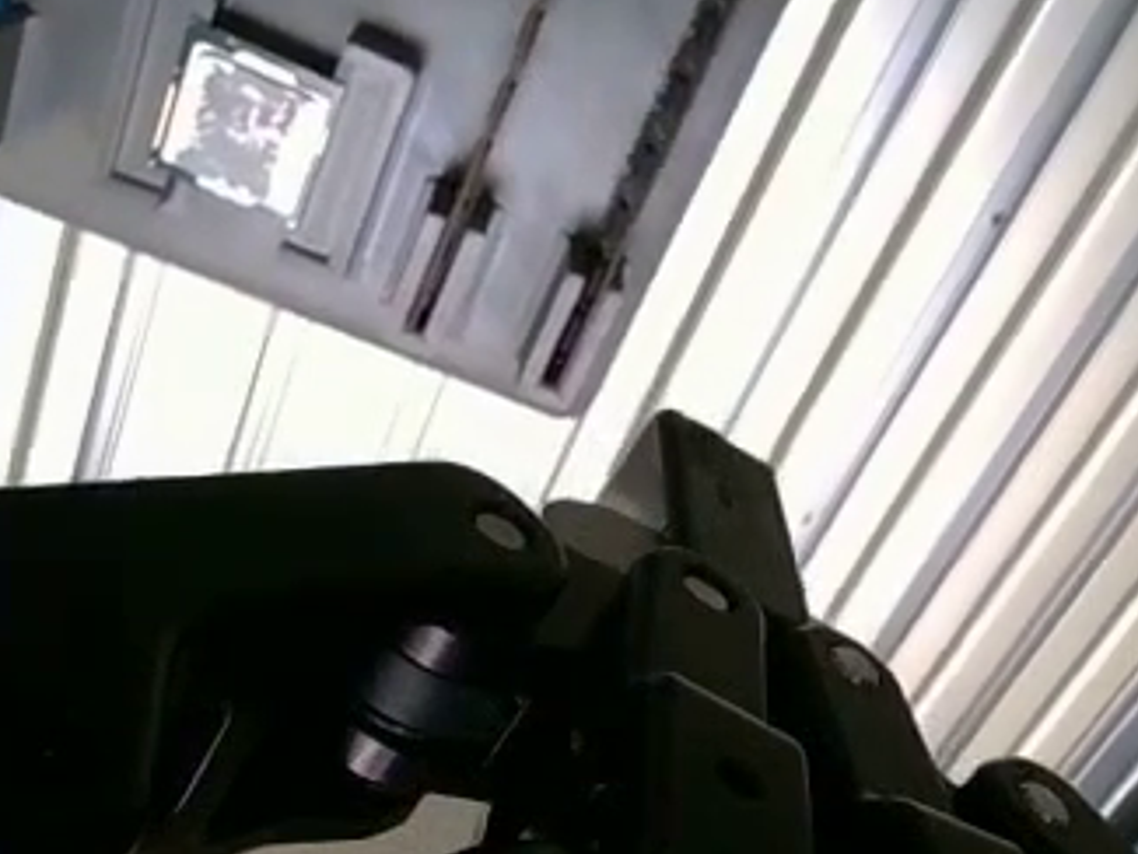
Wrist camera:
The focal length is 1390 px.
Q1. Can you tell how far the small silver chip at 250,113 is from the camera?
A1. 319 millimeters

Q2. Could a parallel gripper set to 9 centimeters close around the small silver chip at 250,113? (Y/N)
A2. Y

